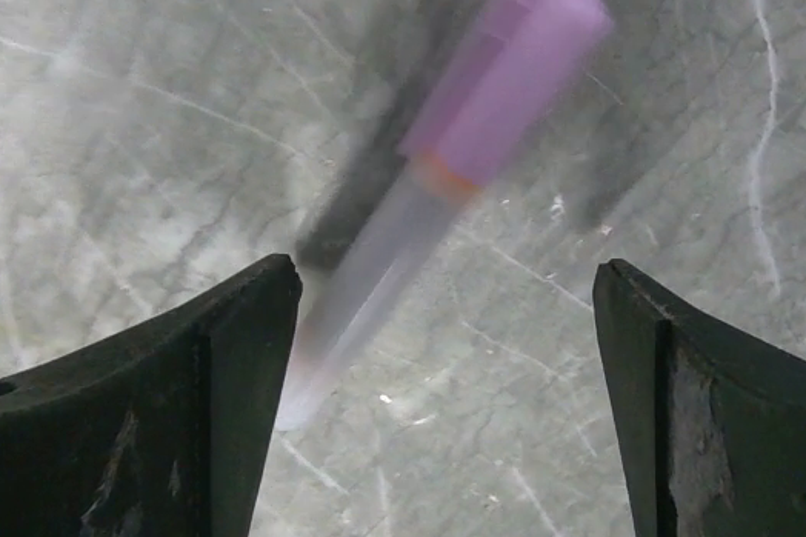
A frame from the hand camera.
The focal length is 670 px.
<question>What's the fingertip-to-target distance if the target is the purple cap at <508, 82> in m?</question>
<answer>about 0.045 meters</answer>
<question>Give me the side offset to the blurred white pen at <369, 274>, measured from the fingertips. In m, please.</question>
<answer>0.019 meters to the left</answer>
<question>Forward distance along the tool axis, fingertips to the blurred white pen at <369, 274> in m?</question>
<answer>about 0.007 meters</answer>
